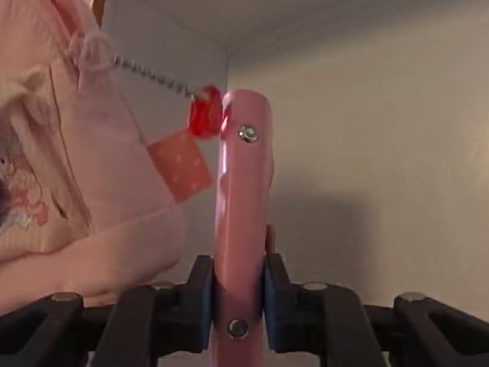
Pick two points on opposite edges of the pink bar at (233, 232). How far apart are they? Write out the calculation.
True size ≈ 1.4 cm
Edge pixels: (214, 232), (266, 234)
Size in pixels = √((266 − 214)² + (234 − 232)²) = 52 px
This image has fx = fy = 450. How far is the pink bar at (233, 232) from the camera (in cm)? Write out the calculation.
Distance = focal length × true size ÷ size in pixels = 450 × 1.4 ÷ 52 = 12.1 cm
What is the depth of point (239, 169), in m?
0.124
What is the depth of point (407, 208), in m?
0.200
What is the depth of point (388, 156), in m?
0.213
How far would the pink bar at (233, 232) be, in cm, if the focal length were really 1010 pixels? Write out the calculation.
Distance = focal length × true size ÷ size in pixels = 1010 × 1.4 ÷ 52 = 27.2 cm
